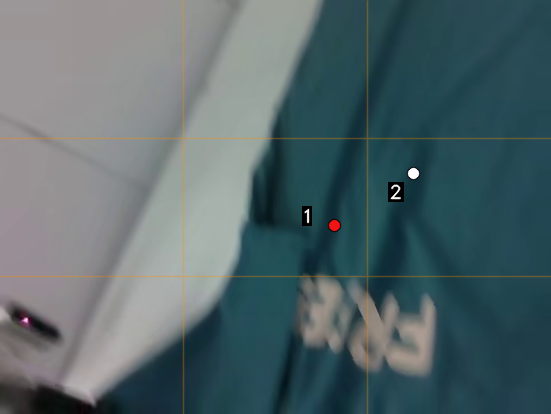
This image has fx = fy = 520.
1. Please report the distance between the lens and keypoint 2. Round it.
16 inches
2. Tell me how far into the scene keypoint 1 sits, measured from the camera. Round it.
18 inches
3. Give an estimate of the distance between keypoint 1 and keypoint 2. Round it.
3 inches
